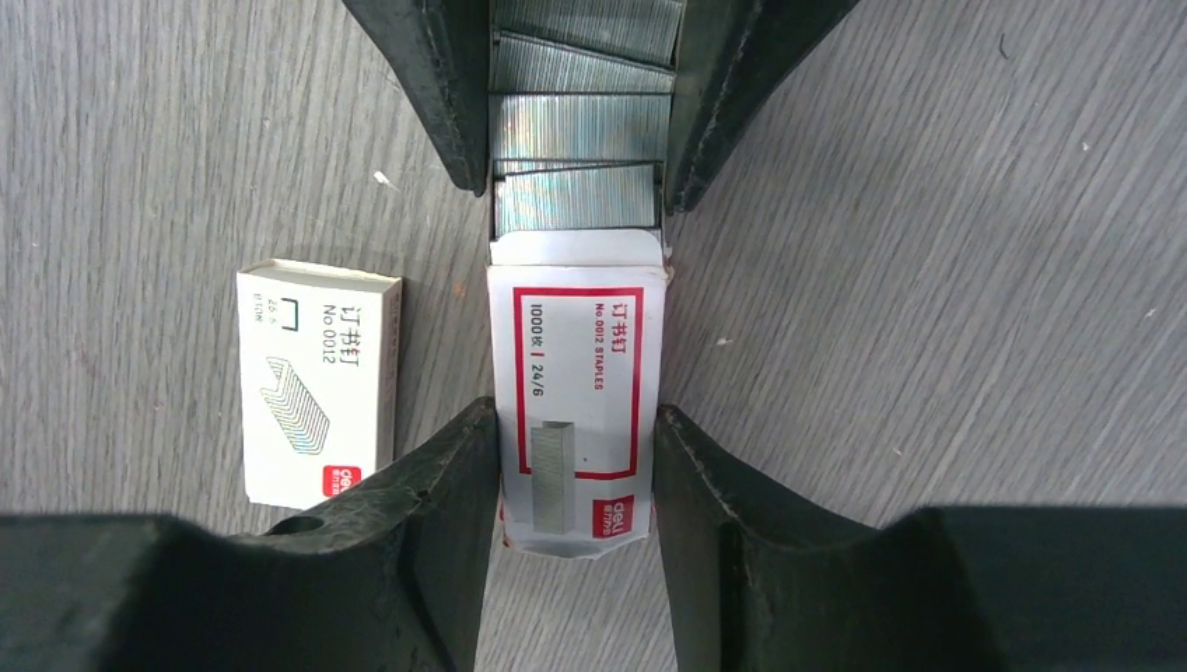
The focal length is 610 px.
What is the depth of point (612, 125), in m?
0.115
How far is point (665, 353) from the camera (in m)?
0.146
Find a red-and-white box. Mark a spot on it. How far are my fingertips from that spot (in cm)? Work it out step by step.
Where the fingertips would meet: pixel (573, 417), depth ≈ 14.9 cm
Red-and-white box: pixel (578, 280), depth ≈ 12.1 cm
Ahead = object depth - fingertip depth = 12.1 - 14.9 = -2.8 cm
Right of the fingertips ≈ 0.2 cm
Down from the fingertips ≈ -3.0 cm
Straight-line distance = sqrt(ahead^2 + right^2 + down^2) = sqrt((-2.8)^2 + 0.2^2 + (-3.0)^2) = 4.1 cm
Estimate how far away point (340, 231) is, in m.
0.136
